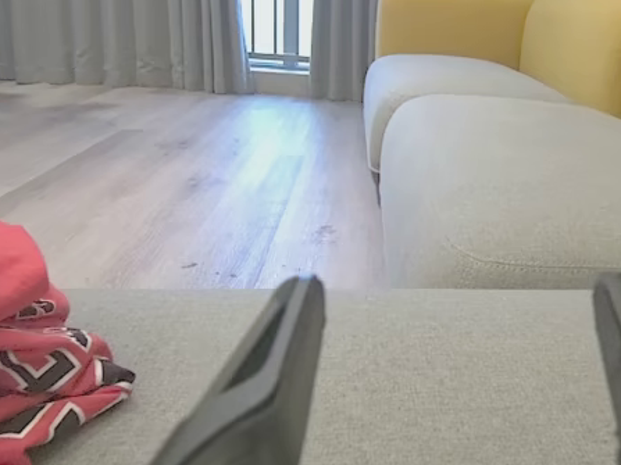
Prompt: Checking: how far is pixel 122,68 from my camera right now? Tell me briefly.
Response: From the lens, pixel 122,68 is about 3.83 meters away.

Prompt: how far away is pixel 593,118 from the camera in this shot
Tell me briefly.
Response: From the viewpoint of this photo, pixel 593,118 is 1.37 meters away.

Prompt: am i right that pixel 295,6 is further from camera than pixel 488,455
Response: Yep

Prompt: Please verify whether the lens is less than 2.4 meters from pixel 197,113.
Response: Nope

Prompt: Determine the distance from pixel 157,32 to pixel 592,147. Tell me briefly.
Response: The estimated distance from pixel 592,147 to pixel 157,32 is 3.12 meters.

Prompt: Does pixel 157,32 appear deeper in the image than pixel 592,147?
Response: Yep

